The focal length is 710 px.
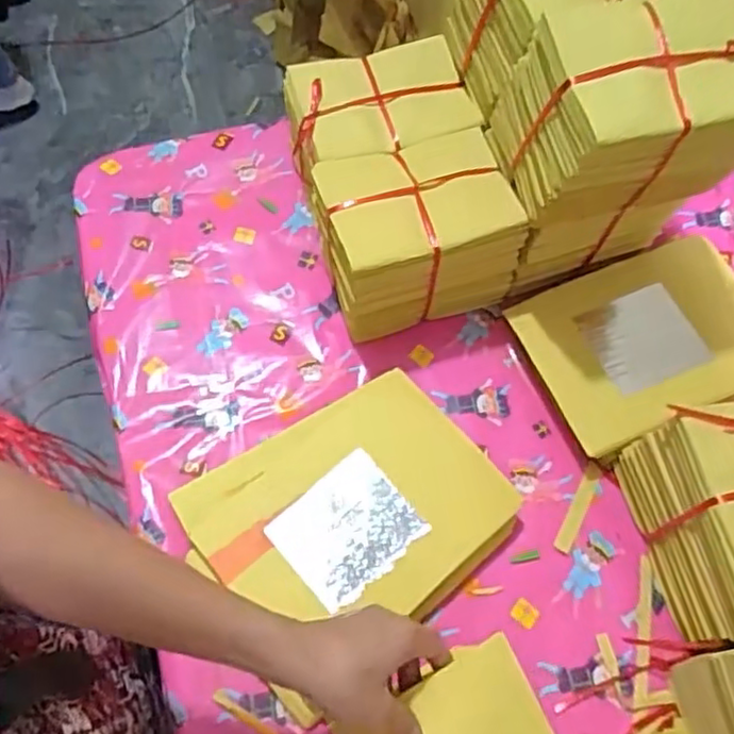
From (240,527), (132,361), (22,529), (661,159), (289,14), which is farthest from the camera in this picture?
(289,14)

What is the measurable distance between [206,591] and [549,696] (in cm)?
33.3

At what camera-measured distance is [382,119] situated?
657mm

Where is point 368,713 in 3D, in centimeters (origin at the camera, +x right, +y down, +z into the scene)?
(0.1, 20.7, 43.9)

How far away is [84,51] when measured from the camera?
5.942 feet

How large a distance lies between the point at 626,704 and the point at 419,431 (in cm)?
27.0

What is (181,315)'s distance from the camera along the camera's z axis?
0.697 metres

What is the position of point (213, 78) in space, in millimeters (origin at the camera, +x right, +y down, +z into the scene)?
(-390, -732, 1756)

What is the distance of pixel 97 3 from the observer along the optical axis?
1896 millimetres

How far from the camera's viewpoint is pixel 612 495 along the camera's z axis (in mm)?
659

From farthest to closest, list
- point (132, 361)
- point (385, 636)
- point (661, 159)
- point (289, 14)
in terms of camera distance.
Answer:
point (289, 14) > point (132, 361) > point (661, 159) > point (385, 636)

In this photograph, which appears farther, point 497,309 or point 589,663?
point 497,309

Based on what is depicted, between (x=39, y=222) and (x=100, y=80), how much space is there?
0.444 m

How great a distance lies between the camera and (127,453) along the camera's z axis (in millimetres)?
644

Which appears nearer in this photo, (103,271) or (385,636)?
(385,636)

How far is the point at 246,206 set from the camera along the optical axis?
2.464 feet

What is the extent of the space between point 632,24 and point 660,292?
0.897ft

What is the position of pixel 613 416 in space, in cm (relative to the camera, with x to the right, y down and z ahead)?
(22.2, 4.4, 65.1)

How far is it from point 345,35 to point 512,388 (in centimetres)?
61.1

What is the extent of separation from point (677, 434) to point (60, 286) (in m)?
1.358

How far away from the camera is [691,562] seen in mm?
585

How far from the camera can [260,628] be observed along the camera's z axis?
409 mm

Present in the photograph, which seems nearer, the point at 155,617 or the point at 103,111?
the point at 155,617
